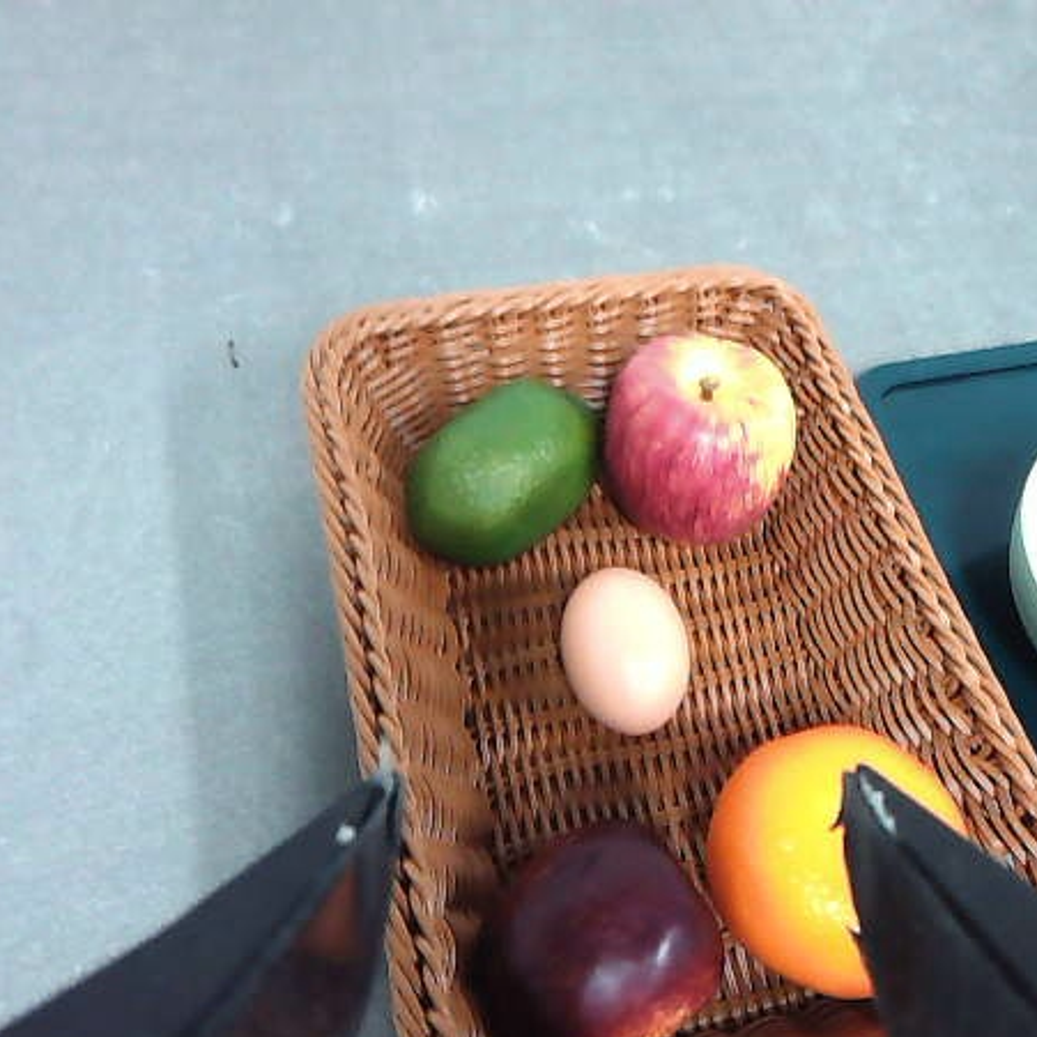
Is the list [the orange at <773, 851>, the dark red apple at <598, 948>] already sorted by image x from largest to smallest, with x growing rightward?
yes

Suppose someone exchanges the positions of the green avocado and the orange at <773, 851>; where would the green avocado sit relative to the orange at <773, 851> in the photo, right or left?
right

